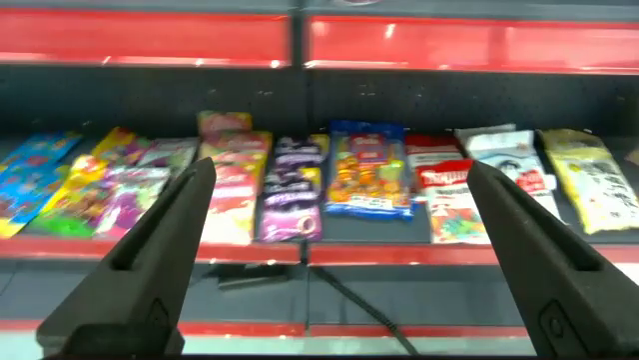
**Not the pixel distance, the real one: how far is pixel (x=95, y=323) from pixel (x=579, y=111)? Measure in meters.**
About 0.954 meters apart.

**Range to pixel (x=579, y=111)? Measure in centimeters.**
I'd estimate 74.6 centimeters.

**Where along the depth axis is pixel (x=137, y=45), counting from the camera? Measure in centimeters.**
28.2 centimeters from the camera.

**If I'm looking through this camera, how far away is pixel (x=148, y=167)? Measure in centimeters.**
I'd say 66.7 centimeters.

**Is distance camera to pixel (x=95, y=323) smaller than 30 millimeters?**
Nope.

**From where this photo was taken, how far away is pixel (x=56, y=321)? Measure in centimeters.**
The depth is 6.5 centimeters.

